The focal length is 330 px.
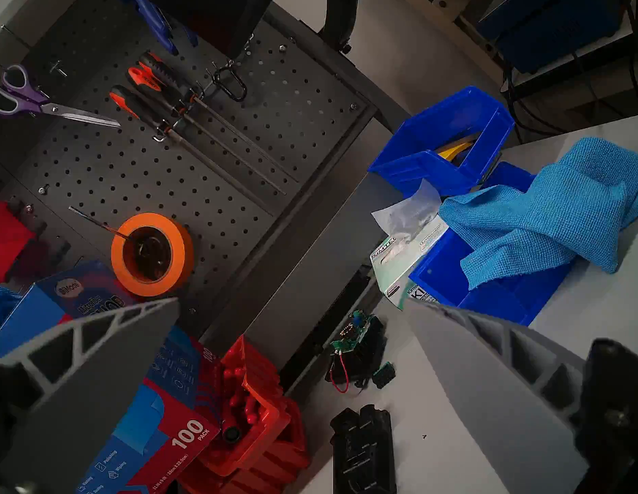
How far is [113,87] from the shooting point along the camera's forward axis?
1.408ft

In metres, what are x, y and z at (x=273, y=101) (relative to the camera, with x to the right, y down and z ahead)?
(-0.071, -0.231, 0.503)

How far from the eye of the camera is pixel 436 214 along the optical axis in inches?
16.71

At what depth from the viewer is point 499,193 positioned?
34.3 cm

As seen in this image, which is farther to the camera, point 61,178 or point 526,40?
point 526,40

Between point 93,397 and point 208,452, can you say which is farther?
point 208,452

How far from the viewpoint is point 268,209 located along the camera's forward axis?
0.515m

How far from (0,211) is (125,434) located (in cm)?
37.8

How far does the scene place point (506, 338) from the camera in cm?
6.9

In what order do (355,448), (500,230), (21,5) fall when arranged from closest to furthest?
(500,230) < (355,448) < (21,5)

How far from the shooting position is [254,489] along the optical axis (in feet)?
1.369

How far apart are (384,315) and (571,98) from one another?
1.741 ft

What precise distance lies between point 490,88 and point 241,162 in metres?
0.621

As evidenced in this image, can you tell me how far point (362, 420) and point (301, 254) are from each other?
0.273m

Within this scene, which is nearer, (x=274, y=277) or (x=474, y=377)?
(x=474, y=377)

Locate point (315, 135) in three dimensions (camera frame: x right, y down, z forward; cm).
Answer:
(-0.3, -17.9, 52.4)

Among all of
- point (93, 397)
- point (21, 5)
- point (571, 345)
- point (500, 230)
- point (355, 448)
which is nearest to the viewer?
point (93, 397)

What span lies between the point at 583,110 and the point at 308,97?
543 mm

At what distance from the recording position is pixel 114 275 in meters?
0.454

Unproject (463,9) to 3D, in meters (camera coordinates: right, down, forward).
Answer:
(0.323, -0.509, 0.638)

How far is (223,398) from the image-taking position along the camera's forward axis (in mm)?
386

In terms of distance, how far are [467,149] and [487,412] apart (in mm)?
413

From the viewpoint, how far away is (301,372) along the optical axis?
579 millimetres
